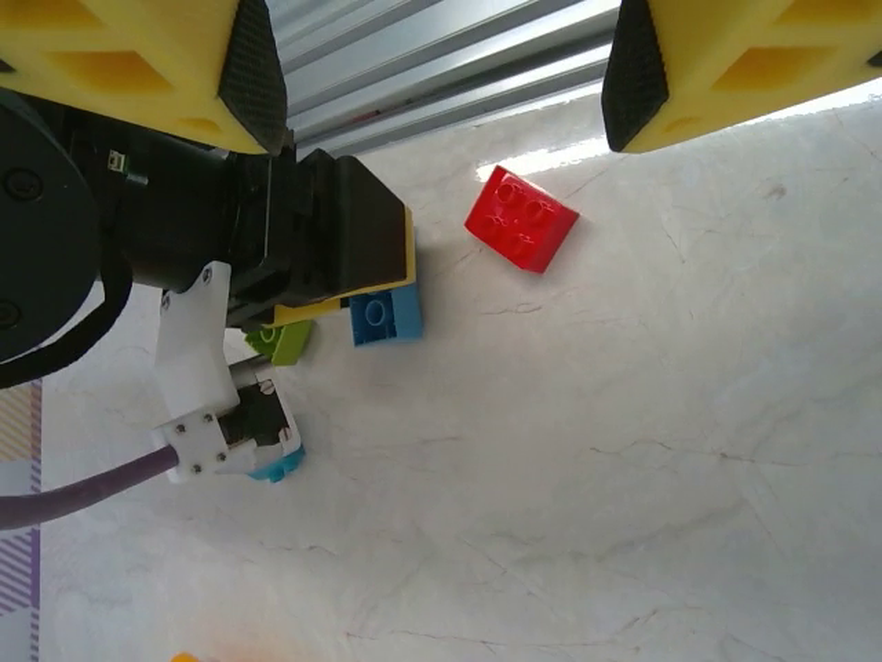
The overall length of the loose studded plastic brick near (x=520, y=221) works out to 4.4 centimeters.
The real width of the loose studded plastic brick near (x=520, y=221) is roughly 3.1 centimeters.
